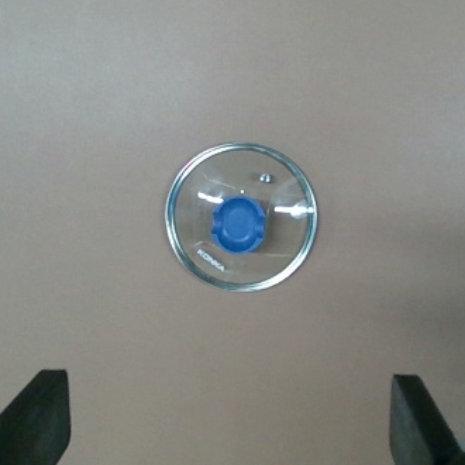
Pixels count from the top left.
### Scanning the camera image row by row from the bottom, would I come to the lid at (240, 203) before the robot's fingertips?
Nope.

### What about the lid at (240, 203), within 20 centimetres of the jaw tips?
Nope.

